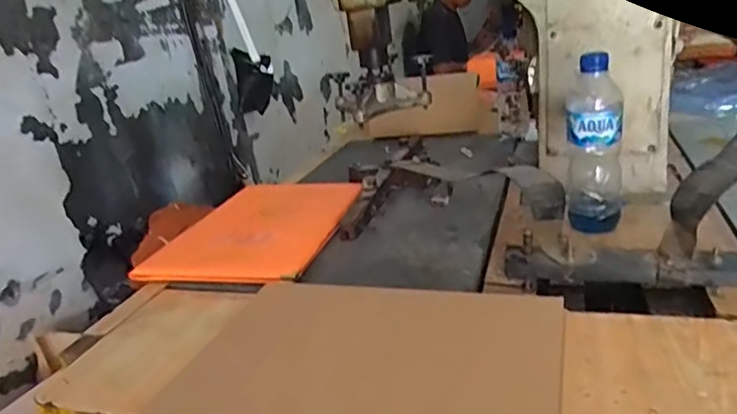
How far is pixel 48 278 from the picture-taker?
1126 millimetres

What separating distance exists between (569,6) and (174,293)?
672 mm

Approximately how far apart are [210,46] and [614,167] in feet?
4.688

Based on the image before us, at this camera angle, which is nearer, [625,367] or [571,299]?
[625,367]

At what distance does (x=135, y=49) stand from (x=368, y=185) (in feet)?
3.133

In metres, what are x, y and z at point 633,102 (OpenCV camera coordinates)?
(0.377, -0.148, 0.788)

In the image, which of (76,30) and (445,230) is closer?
(445,230)

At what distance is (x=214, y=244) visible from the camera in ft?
2.662

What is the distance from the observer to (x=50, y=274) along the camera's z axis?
1130mm

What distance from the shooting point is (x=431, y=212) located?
0.848 metres

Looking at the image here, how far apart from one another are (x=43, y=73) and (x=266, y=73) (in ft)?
2.257

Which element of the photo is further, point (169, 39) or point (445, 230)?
point (169, 39)

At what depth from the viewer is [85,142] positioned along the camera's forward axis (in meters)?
1.281

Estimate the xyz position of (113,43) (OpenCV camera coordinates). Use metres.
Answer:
(-0.653, -0.419, 1.416)

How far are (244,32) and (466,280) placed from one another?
148.6cm

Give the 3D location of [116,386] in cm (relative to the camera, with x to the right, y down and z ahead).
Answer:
(-24.8, 17.6, 54.4)

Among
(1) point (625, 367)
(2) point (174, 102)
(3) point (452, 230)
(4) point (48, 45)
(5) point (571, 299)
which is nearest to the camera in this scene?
(1) point (625, 367)

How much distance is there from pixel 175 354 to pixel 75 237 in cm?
74.6

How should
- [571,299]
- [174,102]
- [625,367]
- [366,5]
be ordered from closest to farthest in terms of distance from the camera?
[625,367]
[571,299]
[366,5]
[174,102]

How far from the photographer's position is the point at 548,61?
812 mm

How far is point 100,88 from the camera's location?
1.356m

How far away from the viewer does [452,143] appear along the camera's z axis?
4.002ft

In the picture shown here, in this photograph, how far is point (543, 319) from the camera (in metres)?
0.539
